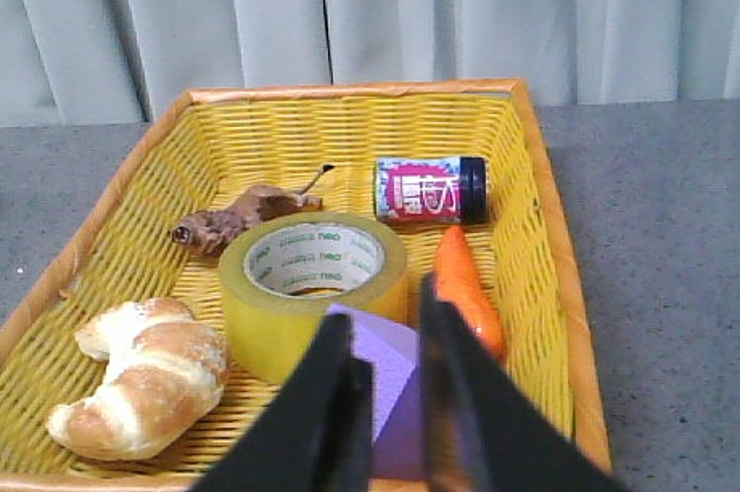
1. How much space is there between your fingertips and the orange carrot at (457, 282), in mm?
348 mm
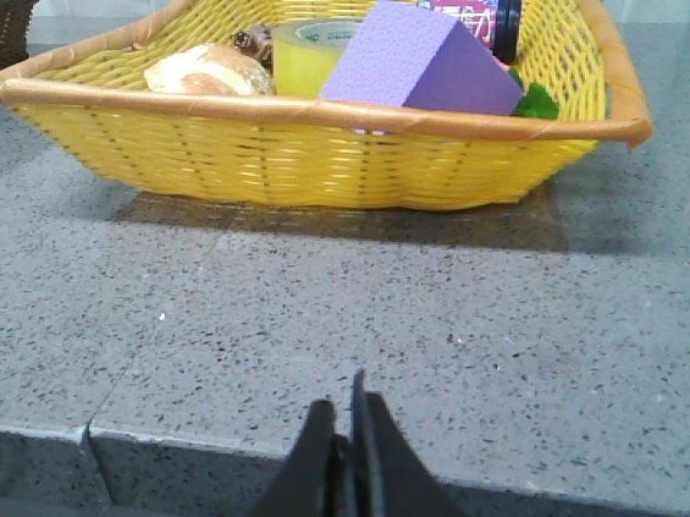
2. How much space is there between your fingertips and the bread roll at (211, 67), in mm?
270 mm
